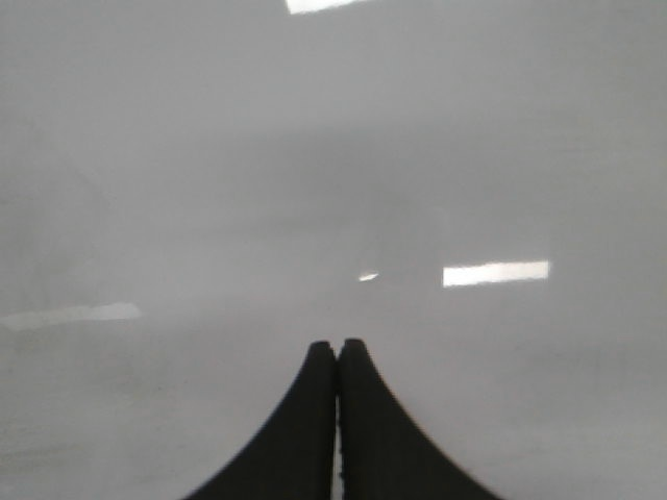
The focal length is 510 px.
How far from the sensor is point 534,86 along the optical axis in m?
0.175

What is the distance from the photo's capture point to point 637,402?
0.570 ft

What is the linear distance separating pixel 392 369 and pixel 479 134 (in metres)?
0.089

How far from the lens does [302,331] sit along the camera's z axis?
0.623ft

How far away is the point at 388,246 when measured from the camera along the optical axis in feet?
0.604

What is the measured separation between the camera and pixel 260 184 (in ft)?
0.627

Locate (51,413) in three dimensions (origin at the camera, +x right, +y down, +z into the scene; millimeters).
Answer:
(-114, 70, 206)

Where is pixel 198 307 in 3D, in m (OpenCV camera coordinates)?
(-0.053, 0.026, 0.196)

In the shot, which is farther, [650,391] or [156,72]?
[156,72]

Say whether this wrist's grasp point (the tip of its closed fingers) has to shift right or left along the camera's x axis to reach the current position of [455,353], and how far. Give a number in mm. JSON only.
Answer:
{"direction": "right", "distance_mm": 41}

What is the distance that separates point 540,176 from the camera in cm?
17.6

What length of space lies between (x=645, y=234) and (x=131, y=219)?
185mm

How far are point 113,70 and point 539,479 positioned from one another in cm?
21.7

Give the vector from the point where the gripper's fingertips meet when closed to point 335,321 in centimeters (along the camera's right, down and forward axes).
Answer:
(-0.2, -0.1, 7.1)

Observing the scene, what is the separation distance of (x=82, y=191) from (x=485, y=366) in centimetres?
16.6

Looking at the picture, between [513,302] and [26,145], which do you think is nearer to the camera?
[513,302]

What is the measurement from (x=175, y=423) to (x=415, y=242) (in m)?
0.115

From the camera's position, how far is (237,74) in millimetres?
191

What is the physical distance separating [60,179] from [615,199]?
0.673 ft

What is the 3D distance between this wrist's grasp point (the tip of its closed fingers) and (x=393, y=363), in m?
0.072

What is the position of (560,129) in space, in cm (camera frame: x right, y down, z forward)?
(7.6, -3.7, 17.4)

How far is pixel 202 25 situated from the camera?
0.193 m

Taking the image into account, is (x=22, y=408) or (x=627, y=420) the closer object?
(x=627, y=420)

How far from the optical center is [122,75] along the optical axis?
0.198 metres

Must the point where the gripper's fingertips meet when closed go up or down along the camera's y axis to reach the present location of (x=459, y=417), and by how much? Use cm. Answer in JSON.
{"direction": "down", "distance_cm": 3.1}
